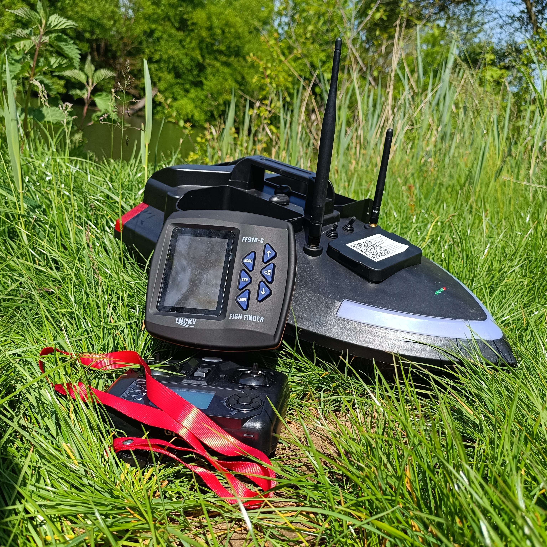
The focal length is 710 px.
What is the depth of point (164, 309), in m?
0.664
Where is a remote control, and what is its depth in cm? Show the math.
Position in the image: (214, 400)
Opposite edges: (109, 391), (288, 401)
Size in the image = √((288 - 109)² + (401 - 391)²) = 179 px
Real size ≈ 15.3 cm
Depth = focal length · real size / size in the image = 710 · 15.3 / 179 = 60.7 cm
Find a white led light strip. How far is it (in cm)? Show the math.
Position in the image: (420, 323)
Opposite edges: (338, 311), (502, 334)
Size in the image = √((502 - 338)² + (334 - 311)²) = 166 px
Real size ≈ 15.4 cm
Depth = focal length · real size / size in the image = 710 · 15.4 / 166 = 65.9 cm
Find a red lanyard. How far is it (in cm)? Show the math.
Position in the image: (177, 424)
Opposite edges: (46, 347), (271, 493)
Size in the image = √((271 - 46)² + (493 - 347)²) = 268 px
Real size ≈ 21.9 cm
Depth = focal length · real size / size in the image = 710 · 21.9 / 268 = 58.0 cm
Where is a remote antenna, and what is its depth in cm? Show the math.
Position in the image: (324, 162)
Opposite edges: (312, 256), (338, 38)
Size in the image = √((338 - 312)² + (256 - 38)²) = 220 px
Real size ≈ 20.8 cm
Depth = focal length · real size / size in the image = 710 · 20.8 / 220 = 67.1 cm
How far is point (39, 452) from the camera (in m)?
0.576
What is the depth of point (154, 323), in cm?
65.7
